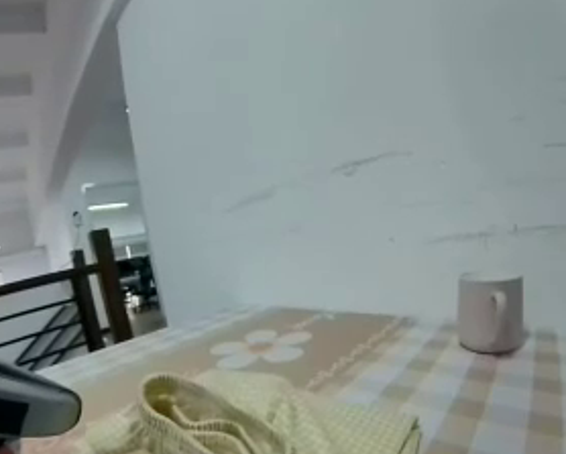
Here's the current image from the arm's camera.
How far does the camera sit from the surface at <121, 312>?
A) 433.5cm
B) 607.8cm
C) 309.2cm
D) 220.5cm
D

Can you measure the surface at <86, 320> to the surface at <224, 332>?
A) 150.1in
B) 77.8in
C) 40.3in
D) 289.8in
B

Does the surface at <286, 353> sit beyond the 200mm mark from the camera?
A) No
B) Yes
B

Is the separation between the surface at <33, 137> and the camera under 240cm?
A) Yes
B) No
B

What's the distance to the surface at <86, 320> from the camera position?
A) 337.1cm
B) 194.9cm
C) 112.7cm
B

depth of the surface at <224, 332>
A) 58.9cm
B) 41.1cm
A

